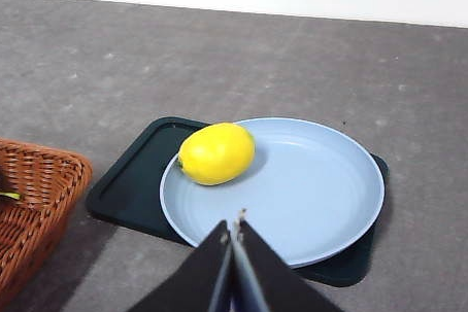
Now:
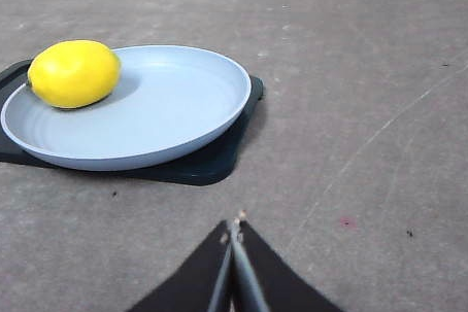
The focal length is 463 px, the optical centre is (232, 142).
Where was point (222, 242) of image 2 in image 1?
on the gripper
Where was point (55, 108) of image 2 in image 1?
[198, 184]
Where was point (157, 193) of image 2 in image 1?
hidden
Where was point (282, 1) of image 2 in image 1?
[395, 50]
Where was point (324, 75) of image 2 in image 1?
[446, 157]
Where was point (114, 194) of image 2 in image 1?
hidden
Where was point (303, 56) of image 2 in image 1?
[423, 128]
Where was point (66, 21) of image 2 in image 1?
[186, 65]
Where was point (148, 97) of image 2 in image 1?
[279, 174]
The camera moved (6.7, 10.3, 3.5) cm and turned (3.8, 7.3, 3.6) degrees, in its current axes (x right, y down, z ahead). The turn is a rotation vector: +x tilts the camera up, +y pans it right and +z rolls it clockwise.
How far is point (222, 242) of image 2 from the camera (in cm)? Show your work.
In image 1: it moves with the camera, so can't triangulate
Depth ≈ 11.1 cm
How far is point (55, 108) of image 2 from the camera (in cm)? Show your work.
In image 1: (198, 184)
Lens distortion: small
Corrected for the turn = (198, 184) rotated by (-3.8, -7.3, -3.6) degrees = (141, 220)
Disparity in y = 220 - 108 = 112 px
Pixels from centre = 220 - 142 = 78 px
Depth = (focal length * move down - pixels from centre * move ahead) / disparity = (463 * 10.3 - 78 * 3.5) / 112 = (4768.9 - 273) / 112 = 4495.9 / 112 = 40.1 cm
